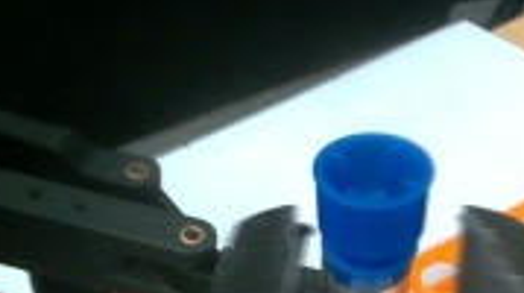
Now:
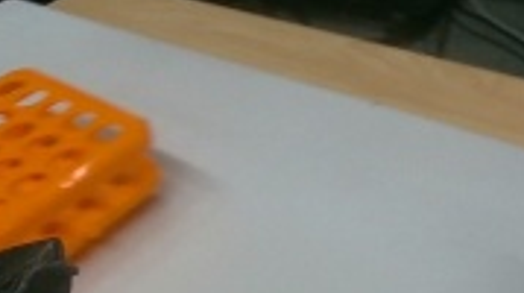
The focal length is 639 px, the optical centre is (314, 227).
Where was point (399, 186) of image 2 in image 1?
out of view
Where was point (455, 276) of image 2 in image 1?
out of view
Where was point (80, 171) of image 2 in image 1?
out of view
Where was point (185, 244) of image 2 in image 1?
out of view
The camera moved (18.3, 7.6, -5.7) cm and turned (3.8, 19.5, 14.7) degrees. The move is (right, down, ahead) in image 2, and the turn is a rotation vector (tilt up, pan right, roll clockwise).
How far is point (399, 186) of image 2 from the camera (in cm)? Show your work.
Same point in image 1: out of view, so can't triangulate
Estimated depth ≈ 33.9 cm
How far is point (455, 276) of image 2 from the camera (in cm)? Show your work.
Same point in image 1: out of view, so can't triangulate
Estimated depth ≈ 28.9 cm
